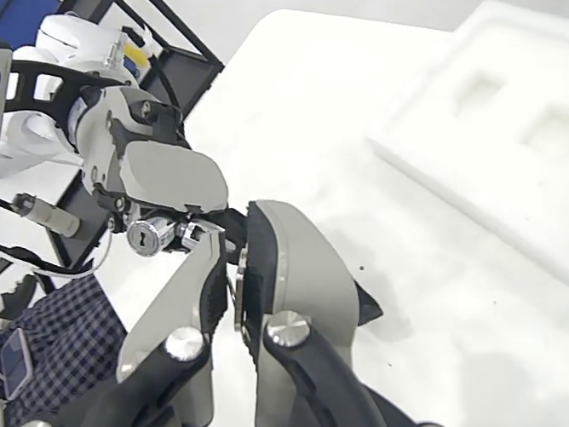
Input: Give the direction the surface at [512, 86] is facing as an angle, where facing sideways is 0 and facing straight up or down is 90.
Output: Approx. 87°
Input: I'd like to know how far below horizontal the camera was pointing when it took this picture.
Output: Approx. 49°
